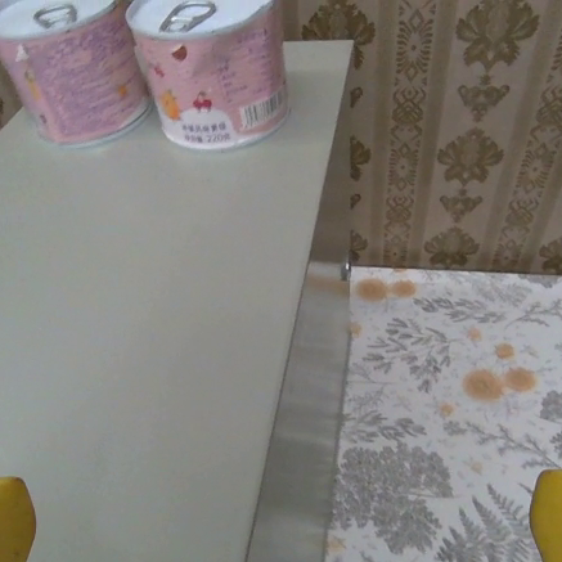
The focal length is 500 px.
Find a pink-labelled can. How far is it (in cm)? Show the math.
Pixel: (211, 55)
Edges: (147, 76), (283, 66)
Span in the image = √((283 − 147)² + (76 − 66)²) = 136 px
Actual span ≈ 6.9 cm
Distance = focal length × actual span / span in the image = 500 × 6.9 / 136 = 25.4 cm
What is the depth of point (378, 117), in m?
0.53
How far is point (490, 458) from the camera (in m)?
0.50
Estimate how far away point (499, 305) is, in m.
0.61
